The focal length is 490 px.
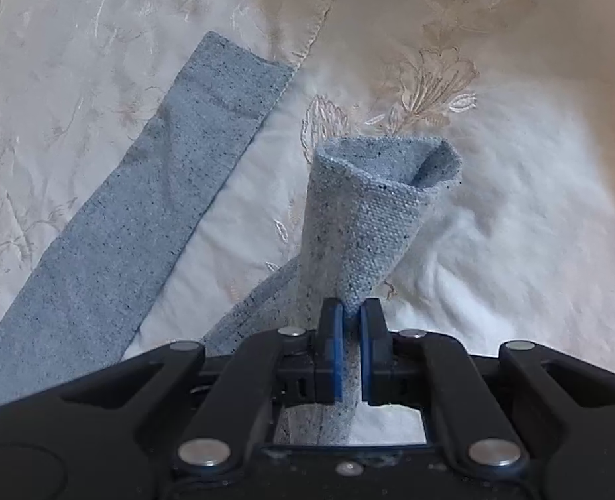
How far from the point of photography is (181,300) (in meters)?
0.339

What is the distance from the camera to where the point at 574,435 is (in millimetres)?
57

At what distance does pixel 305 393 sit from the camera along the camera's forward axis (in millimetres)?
98

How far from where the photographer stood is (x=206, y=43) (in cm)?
41.2

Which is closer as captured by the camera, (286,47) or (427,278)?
(427,278)

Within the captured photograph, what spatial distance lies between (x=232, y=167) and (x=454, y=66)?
170 mm

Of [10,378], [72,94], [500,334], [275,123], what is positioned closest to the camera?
[500,334]

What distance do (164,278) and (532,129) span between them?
0.264 m

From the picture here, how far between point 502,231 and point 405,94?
107 millimetres

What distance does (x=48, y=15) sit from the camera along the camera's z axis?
0.707 m

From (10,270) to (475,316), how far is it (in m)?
0.477

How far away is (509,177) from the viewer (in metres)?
0.231

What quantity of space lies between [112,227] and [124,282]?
0.190ft

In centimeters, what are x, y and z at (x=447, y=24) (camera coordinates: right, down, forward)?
(8.3, -13.3, 26.1)

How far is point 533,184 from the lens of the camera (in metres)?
0.226

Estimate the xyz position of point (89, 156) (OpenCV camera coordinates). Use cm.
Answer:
(-22.1, -8.8, 45.4)

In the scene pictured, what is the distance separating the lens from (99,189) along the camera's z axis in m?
0.427

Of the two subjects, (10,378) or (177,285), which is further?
(10,378)

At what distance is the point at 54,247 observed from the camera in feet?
1.436

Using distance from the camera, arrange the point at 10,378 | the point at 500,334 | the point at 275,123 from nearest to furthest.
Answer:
the point at 500,334 → the point at 275,123 → the point at 10,378

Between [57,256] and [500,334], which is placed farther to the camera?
[57,256]

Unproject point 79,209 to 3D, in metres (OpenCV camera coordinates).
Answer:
(-0.219, -0.034, 0.434)

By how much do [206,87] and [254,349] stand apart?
0.347 m
